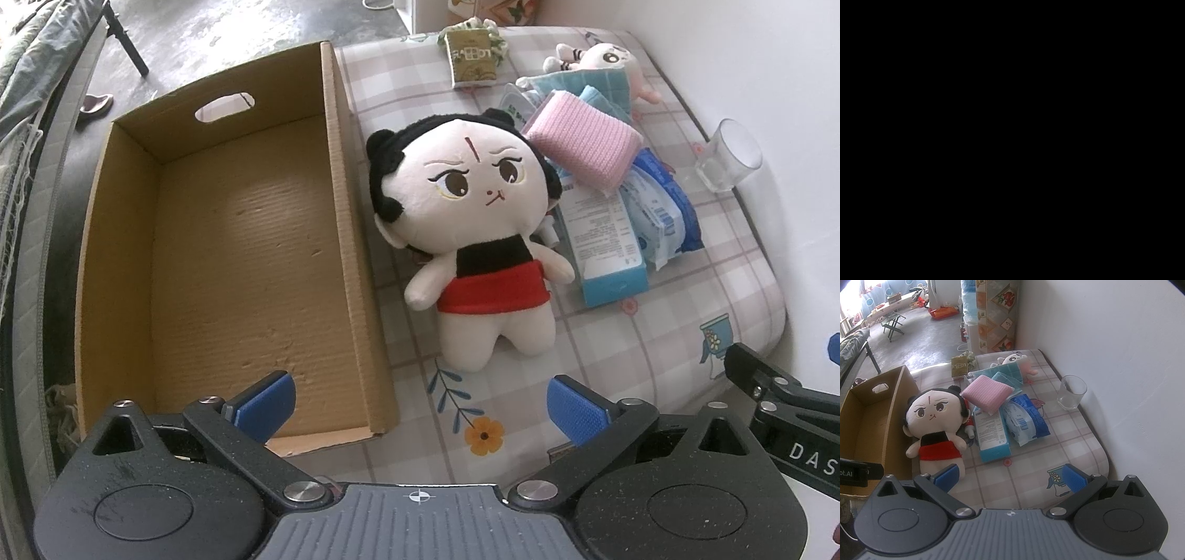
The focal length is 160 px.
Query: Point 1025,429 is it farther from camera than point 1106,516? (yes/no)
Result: yes
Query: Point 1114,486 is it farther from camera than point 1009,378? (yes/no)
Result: no
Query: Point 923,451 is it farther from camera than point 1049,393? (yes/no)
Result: no
